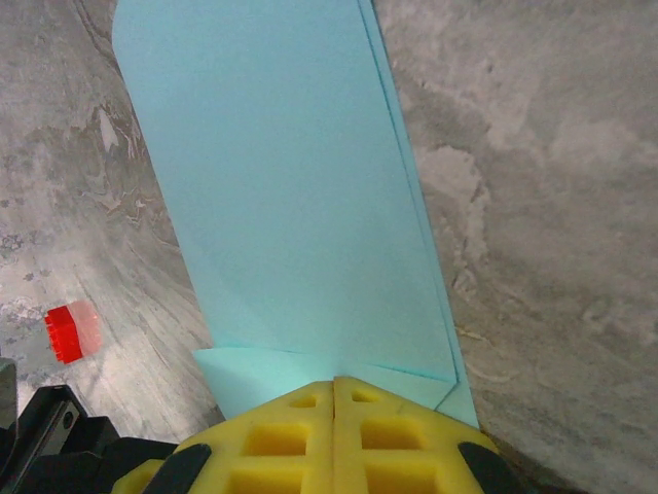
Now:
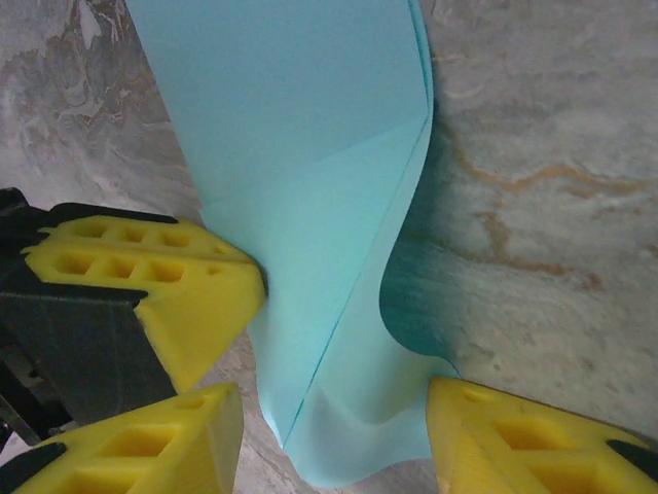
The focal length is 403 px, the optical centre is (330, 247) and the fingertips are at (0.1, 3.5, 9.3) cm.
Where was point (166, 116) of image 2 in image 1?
[176, 243]
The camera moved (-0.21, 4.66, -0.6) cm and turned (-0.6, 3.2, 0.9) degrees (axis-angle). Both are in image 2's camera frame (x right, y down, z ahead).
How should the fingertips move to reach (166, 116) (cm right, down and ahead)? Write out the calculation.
In image 1: (176, 243)
Lens distortion: small
Without the rotation = (176, 243) rotated by (0.6, -3.2, -0.9) degrees = (150, 241)
Shift in y = 241 - 116 = 125 px
Pixels from centre = 241 - 247 = -6 px
Depth = (focal length × move down - pixels from centre × move ahead) / shift = (403 × 4.66 - (-6) × (-0.6)) / 125 = (1877.98 - 3.6) / 125 = 1874.38 / 125 = 15.0 cm
Right of the camera = (x - centre x) × depth / focal length = (166 - 330) × 15.0 / 403 = -6.1 cm
Down from the camera = (y - centre y) × depth / focal length = (116 - 247) × 15.0 / 403 = -4.9 cm
Offset = (right, down, depth) - fingertips = (-6.1, -4.9, 15.0) - (0.1, 3.5, 9.3) = (-6.2, -8.4, 5.7) cm
Is that point where the fingertips would close? no
